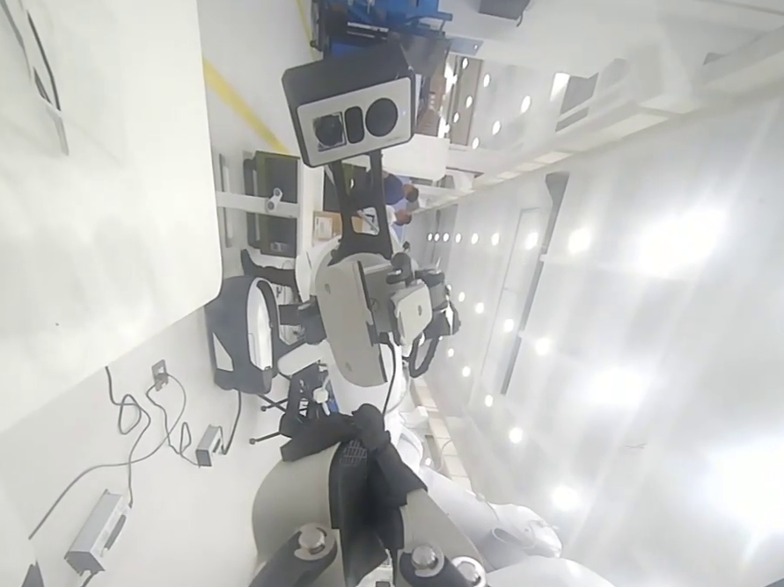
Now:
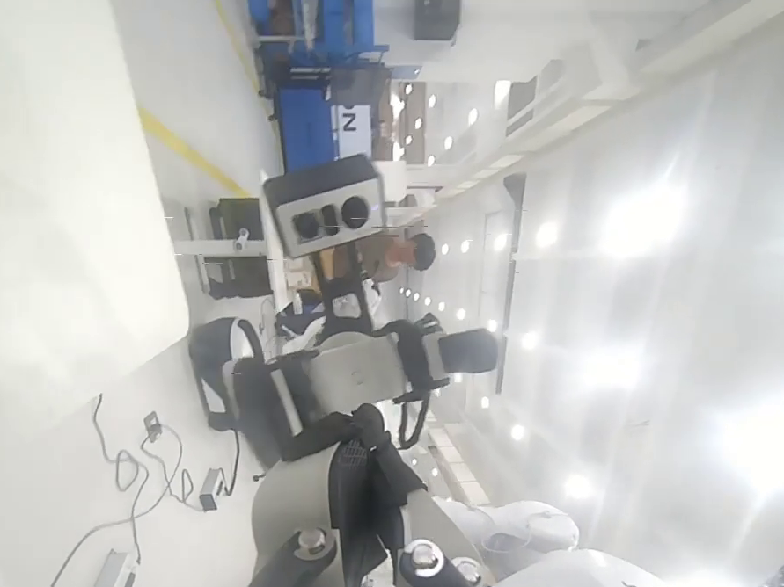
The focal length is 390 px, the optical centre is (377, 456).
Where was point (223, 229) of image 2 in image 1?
[255, 183]
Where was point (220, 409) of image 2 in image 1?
[227, 367]
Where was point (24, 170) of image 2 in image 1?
[99, 123]
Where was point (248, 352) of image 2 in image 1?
[263, 315]
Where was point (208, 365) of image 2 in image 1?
[221, 322]
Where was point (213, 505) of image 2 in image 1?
[208, 462]
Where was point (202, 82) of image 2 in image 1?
[255, 22]
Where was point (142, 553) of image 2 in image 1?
[134, 497]
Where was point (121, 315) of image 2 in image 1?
[164, 271]
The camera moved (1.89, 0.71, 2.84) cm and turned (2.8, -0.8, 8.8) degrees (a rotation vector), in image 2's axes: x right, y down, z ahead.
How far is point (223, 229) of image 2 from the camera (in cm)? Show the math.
Same point in image 1: (255, 183)
Lens distortion: small
Without the rotation = (255, 183) rotated by (-2.8, 0.8, -8.8) degrees = (227, 232)
Shift in x = 227 - 223 = 4 px, too small to triangulate
Depth by eye ≈ 271.2 cm
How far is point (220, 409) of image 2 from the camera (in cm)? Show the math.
Same point in image 1: (227, 367)
Lens distortion: small
Without the rotation = (227, 367) rotated by (-2.8, 0.8, -8.8) degrees = (224, 410)
Shift in x = 224 - 220 = 4 px, too small to triangulate
Depth by eye ≈ 240.8 cm
